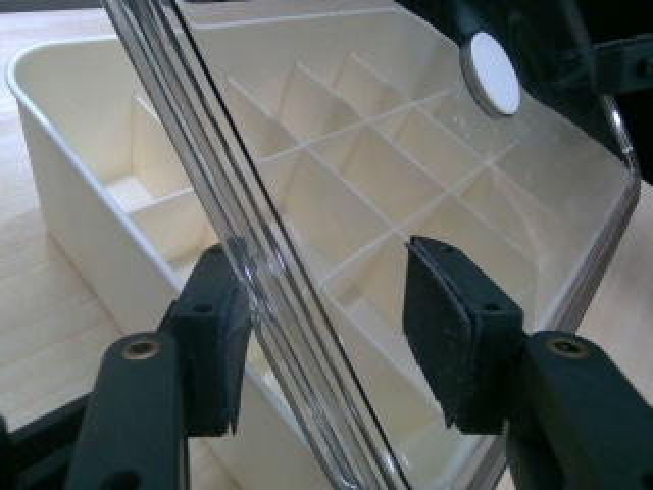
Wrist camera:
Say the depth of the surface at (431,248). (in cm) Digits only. 10
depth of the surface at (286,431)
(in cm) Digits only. 9
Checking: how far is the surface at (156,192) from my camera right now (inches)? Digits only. 9
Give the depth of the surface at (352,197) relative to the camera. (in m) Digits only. 0.21
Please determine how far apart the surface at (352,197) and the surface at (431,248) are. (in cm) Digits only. 12
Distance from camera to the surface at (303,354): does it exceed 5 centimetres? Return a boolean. true
